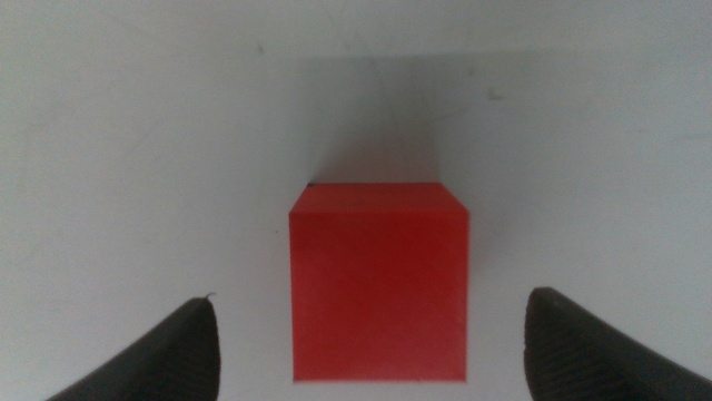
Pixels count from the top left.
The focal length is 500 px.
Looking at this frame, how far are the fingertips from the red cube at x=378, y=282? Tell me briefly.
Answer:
The red cube at x=378, y=282 lies roughly 11mm from the fingertips.
